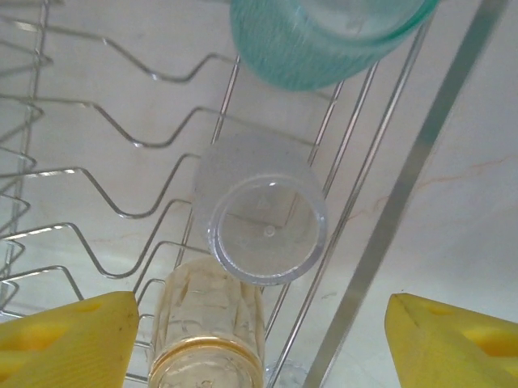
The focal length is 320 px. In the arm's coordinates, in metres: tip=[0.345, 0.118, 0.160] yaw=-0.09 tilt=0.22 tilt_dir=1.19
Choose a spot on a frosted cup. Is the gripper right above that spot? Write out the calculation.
Frosted cup: pixel (260, 204)
Where the gripper would land: (255, 249)
Error right in the picture ≈ 0.002 m
Error up in the picture ≈ 0.020 m
Picture right, in the arm's axes = (cos(yaw), sin(yaw)) = (cos(-0.09), sin(-0.09)) = (0.996, -0.090)
Picture up, in the arm's axes = (-sin(yaw), cos(yaw)) = (0.090, 0.996)
Move = error right × picture right + error up × picture up = 0.002 × (0.996, -0.090) + 0.020 × (0.090, 0.996) = (0.004, 0.020) m
Target = tip + move = (0.345, 0.118) + (0.004, 0.020) = (0.349, 0.138) m
Length of the move = √(0.004² + 0.020²) = 0.02040 m
Lined up (within 0.02 m)? 0.02040 ≥ 0.02, so no
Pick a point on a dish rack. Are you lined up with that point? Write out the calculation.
Dish rack: pixel (141, 276)
Where the gripper would land: (255, 249)
Error right in the picture ≈ -0.084 m
Error up in the picture ≈ -0.069 m
Picture right, in the arm's axes = (cos(yaw), sin(yaw)) = (cos(-0.09), sin(-0.09)) = (0.996, -0.090)
Picture up, in the arm's axes = (-sin(yaw), cos(yaw)) = (0.090, 0.996)
Move = error right × picture right + error up × picture up = -0.084 × (0.996, -0.090) + (-0.069) × (0.090, 0.996) = (-0.090, -0.061) m
Target = tip + move = (0.345, 0.118) + (-0.090, -0.061) = (0.255, 0.057) m
Length of the move = √((-0.090)² + (-0.061)²) = 0.109 m
Lined up (within 0.02 m)? 0.109 ≥ 0.02, so no
